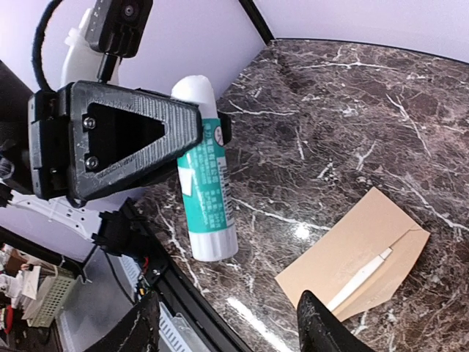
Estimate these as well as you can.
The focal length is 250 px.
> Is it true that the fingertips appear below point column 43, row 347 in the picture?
No.
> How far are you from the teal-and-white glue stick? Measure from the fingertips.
Something like 5.6 cm.
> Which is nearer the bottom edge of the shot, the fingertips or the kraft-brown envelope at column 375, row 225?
The fingertips are nearer the bottom of the shot than the kraft-brown envelope at column 375, row 225.
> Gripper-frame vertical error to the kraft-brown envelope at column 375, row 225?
Shift 12.1 cm down.
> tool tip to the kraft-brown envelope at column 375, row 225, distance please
Close to 32.5 cm.
